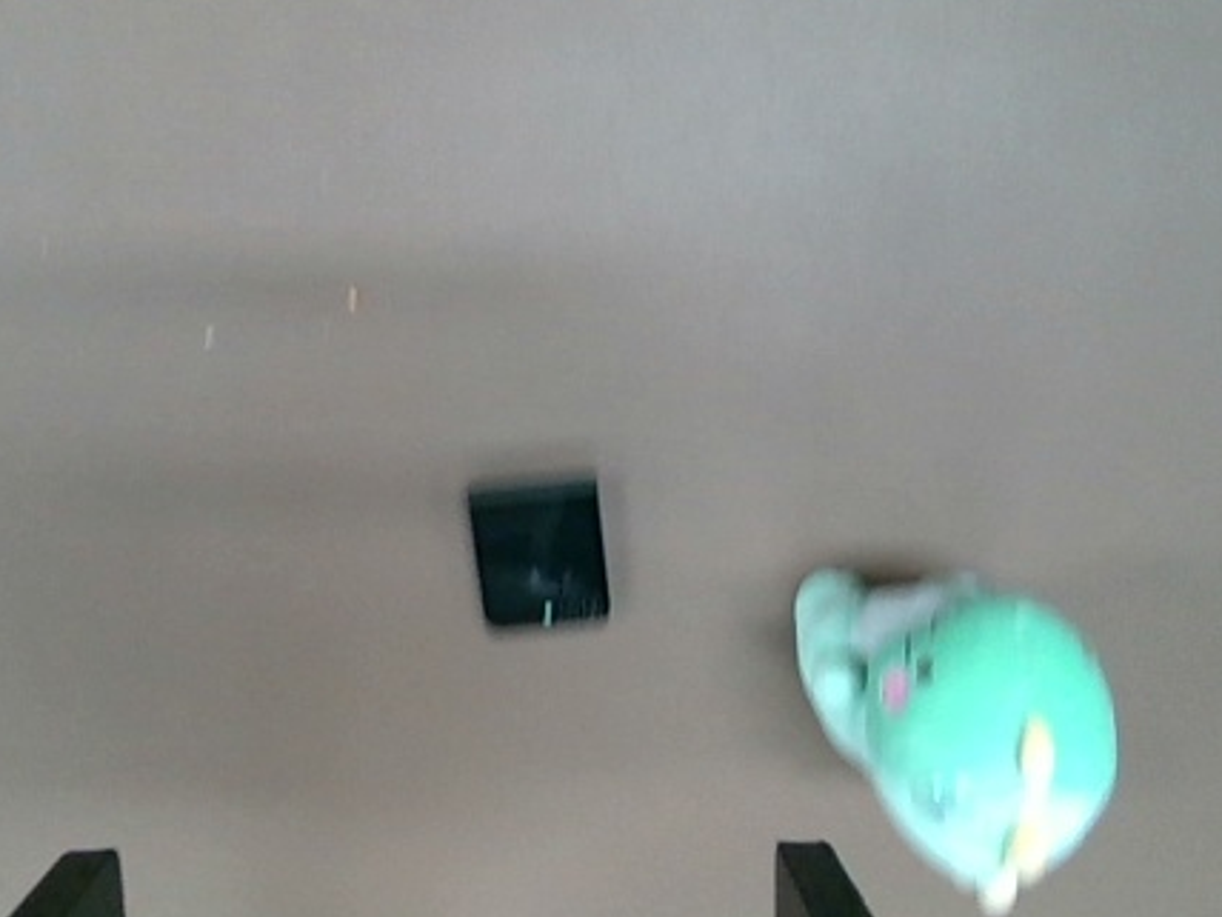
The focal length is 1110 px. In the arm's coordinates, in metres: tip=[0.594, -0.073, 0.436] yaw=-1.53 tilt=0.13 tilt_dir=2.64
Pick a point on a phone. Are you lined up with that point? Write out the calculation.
Phone: at (541, 552)
Spot straight below the gripper: (550, 388)
Error right in the picture: about -0.005 m
Error up in the picture: about -0.090 m
Picture right, in the arm's axes = (cos(yaw), sin(yaw)) = (cos(-1.53), sin(-1.53)) = (0.041, -0.999)
Picture up, in the arm's axes = (-sin(yaw), cos(yaw)) = (0.999, 0.041)
Move = error right * picture right + error up * picture up = -0.005 * (0.041, -0.999) + (-0.090) * (0.999, 0.041) = (-0.090, 0.001) m
Target = tip + move = (0.594, -0.073) + (-0.090, 0.001) = (0.504, -0.072) m
Length of the move = sqrt((-0.090)^2 + 0.001^2) = 0.090 m
Lined up (within 0.02 m)? 0.090 >= 0.02, so no
